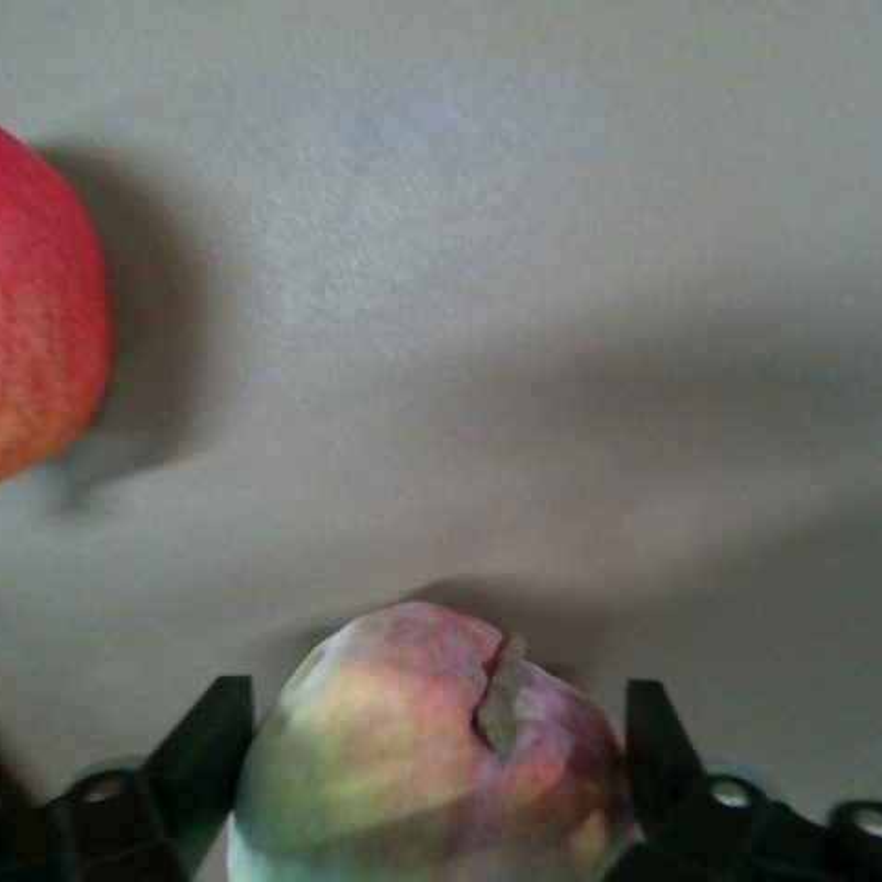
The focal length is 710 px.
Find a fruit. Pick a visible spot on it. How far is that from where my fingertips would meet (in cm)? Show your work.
Where the fingertips would meet: at (444, 702), depth ~ 16.4 cm
Fruit: at (373, 772), depth ~ 12.0 cm
Forward = object depth - fingertip depth = 12.0 - 16.4 = -4.4 cm
Right of the fingertips ~ -0.9 cm
Down from the fingertips ~ -0.4 cm
Total distance = sqrt(forward**2 + right**2 + down**2) = sqrt((-4.4)**2 + (-0.9)**2 + (-0.4)**2) = 4.5 cm
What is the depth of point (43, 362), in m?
0.130
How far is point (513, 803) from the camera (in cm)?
12.0
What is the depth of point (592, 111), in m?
0.150
